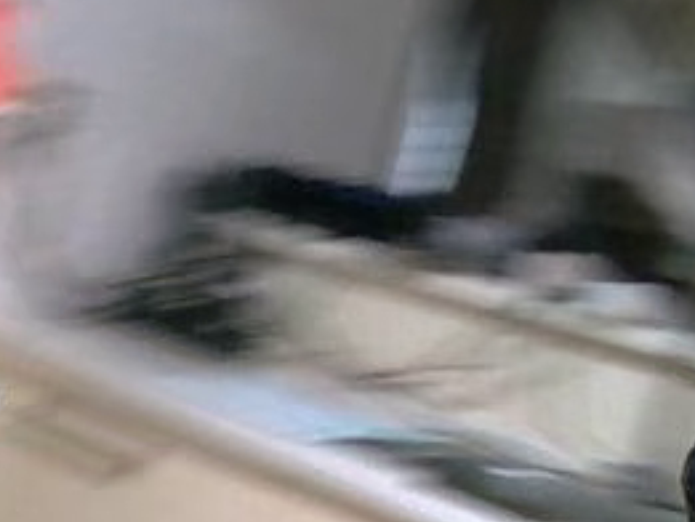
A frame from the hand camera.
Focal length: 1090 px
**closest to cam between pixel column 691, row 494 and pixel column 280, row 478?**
Pixel column 691, row 494 is nearer.

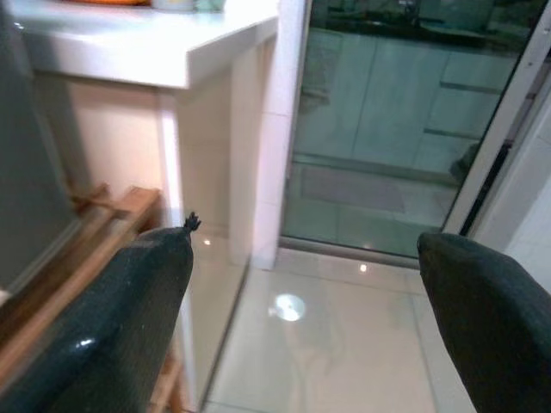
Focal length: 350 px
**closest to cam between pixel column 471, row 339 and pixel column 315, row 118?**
Pixel column 471, row 339 is nearer.

